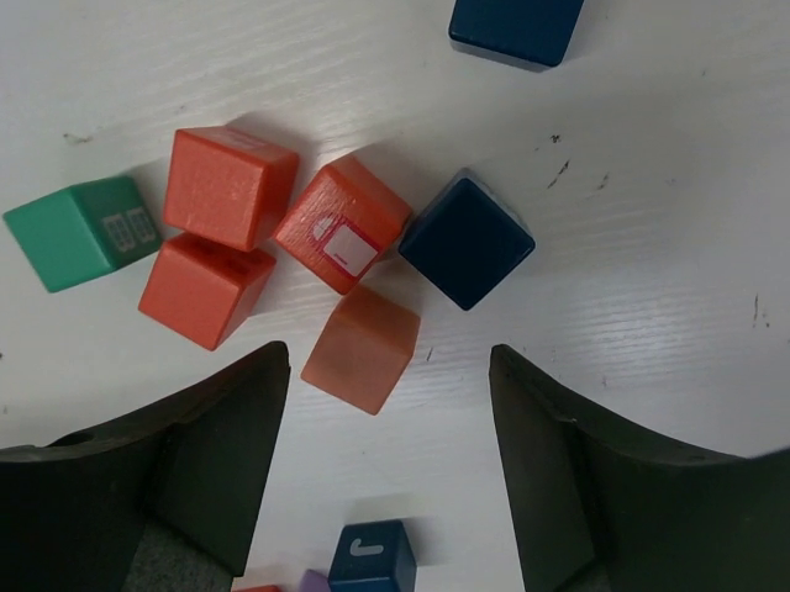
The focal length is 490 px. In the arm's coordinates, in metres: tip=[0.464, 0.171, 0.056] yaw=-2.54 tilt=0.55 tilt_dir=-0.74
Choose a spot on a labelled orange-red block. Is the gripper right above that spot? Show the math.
Labelled orange-red block: pixel (231, 178)
Going straight down, the gripper lands at: (391, 343)
Offset right in the picture: about -0.046 m
Offset up in the picture: about 0.052 m
Picture right, in the arm's axes = (cos(yaw), sin(yaw)) = (cos(-2.54), sin(-2.54)) = (-0.824, -0.566)
Picture up, in the arm's axes = (-sin(yaw), cos(yaw)) = (0.566, -0.824)
Move = offset right * picture right + offset up * picture up = -0.046 * (-0.824, -0.566) + 0.052 * (0.566, -0.824) = (0.067, -0.017) m
Target = tip + move = (0.464, 0.171) + (0.067, -0.017) = (0.531, 0.154) m
Length of the move = sqrt(0.067^2 + (-0.017)^2) = 0.069 m
Lined up (within 0.02 m)? 0.069 >= 0.02, so no
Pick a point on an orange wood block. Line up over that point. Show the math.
Orange wood block: pixel (347, 218)
Going straight down, the gripper lands at: (391, 343)
Offset right in the picture: about -0.011 m
Offset up in the picture: about 0.040 m
Picture right, in the arm's axes = (cos(yaw), sin(yaw)) = (cos(-2.54), sin(-2.54)) = (-0.824, -0.566)
Picture up, in the arm's axes = (-sin(yaw), cos(yaw)) = (0.566, -0.824)
Move = offset right * picture right + offset up * picture up = -0.011 * (-0.824, -0.566) + 0.040 * (0.566, -0.824) = (0.032, -0.027) m
Target = tip + move = (0.464, 0.171) + (0.032, -0.027) = (0.496, 0.144) m
Length of the move = sqrt(0.032^2 + (-0.027)^2) = 0.042 m
Lined up before moving (within 0.02 m)? 0.042 >= 0.02, so no
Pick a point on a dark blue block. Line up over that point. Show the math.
Dark blue block: pixel (464, 243)
Going straight down, the gripper lands at: (391, 343)
Offset right in the picture: about 0.022 m
Offset up in the picture: about 0.034 m
Picture right, in the arm's axes = (cos(yaw), sin(yaw)) = (cos(-2.54), sin(-2.54)) = (-0.824, -0.566)
Picture up, in the arm's axes = (-sin(yaw), cos(yaw)) = (0.566, -0.824)
Move = offset right * picture right + offset up * picture up = 0.022 * (-0.824, -0.566) + 0.034 * (0.566, -0.824) = (0.001, -0.040) m
Target = tip + move = (0.464, 0.171) + (0.001, -0.040) = (0.465, 0.131) m
Length of the move = sqrt(0.001^2 + (-0.040)^2) = 0.040 m
Lined up before moving (within 0.02 m)? 0.040 >= 0.02, so no
